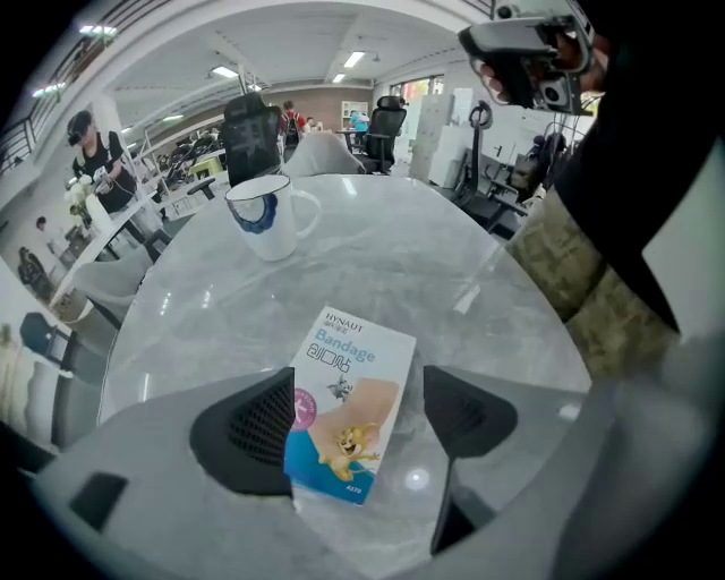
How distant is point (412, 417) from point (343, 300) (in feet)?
0.437

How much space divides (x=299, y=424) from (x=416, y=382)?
4.05 inches

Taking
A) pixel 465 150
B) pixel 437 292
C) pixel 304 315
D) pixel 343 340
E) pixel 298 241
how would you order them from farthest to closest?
pixel 465 150 → pixel 298 241 → pixel 437 292 → pixel 304 315 → pixel 343 340

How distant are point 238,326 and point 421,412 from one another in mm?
200

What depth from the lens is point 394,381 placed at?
127 millimetres

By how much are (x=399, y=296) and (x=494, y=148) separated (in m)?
3.143

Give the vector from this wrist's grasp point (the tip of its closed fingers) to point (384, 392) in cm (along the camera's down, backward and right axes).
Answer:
(3.1, -1.0, 0.9)

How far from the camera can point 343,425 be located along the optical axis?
0.337 ft

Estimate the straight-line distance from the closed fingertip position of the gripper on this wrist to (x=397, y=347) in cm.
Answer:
4.3

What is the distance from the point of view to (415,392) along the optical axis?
0.436ft

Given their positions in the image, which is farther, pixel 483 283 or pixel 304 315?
pixel 483 283

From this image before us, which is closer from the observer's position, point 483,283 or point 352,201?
point 483,283

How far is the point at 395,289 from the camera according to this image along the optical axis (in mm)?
204

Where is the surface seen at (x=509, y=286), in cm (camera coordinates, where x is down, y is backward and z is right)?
(0.1, -21.9, 22.9)

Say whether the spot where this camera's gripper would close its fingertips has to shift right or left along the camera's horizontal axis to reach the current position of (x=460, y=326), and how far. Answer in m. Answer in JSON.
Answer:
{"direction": "right", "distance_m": 0.102}

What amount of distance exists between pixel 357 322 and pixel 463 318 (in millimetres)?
126

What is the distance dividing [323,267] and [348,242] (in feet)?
0.203

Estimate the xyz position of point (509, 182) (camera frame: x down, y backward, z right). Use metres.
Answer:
(-1.383, -1.672, 1.975)

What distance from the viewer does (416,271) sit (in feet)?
0.738

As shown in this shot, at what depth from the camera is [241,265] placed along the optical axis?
21.5cm

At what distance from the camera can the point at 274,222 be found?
16.7 cm

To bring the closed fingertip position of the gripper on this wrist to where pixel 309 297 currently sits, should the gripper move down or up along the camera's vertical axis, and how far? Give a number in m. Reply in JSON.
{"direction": "up", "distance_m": 0.040}

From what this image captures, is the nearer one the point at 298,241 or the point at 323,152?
the point at 298,241

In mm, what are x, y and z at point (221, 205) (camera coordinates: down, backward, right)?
(-205, -342, -364)

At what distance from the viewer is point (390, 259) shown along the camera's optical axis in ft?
0.774

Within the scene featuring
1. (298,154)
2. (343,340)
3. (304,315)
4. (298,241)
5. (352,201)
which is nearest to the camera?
(343,340)

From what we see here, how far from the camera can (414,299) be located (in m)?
0.196
